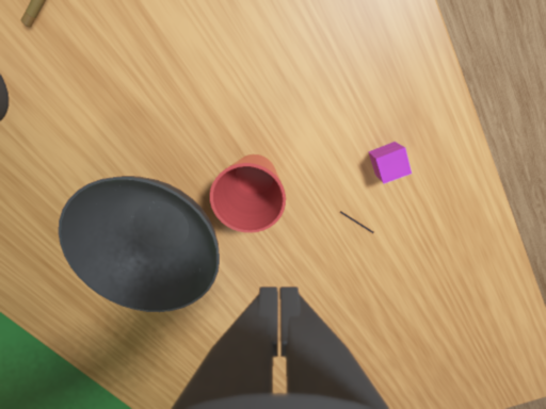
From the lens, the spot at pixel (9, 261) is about 40.8 cm away.
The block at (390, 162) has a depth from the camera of 29.8 cm.
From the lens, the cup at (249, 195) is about 34.2 cm away.
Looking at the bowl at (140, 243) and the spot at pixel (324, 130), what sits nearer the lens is the spot at pixel (324, 130).
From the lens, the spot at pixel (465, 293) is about 40.6 cm away.
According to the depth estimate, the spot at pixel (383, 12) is 26.9 cm from the camera.
